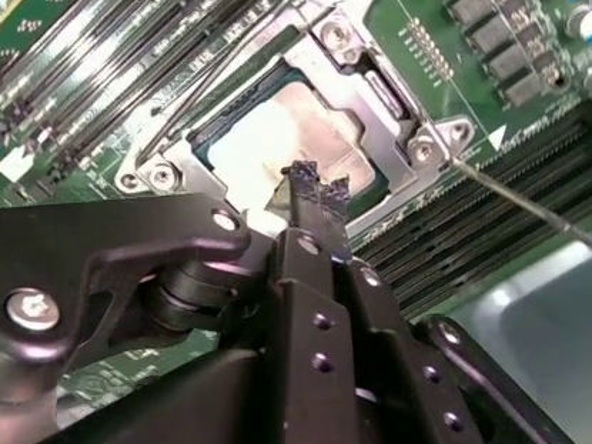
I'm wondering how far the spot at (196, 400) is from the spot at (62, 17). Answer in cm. 12.8
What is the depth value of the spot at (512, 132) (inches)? 7.4
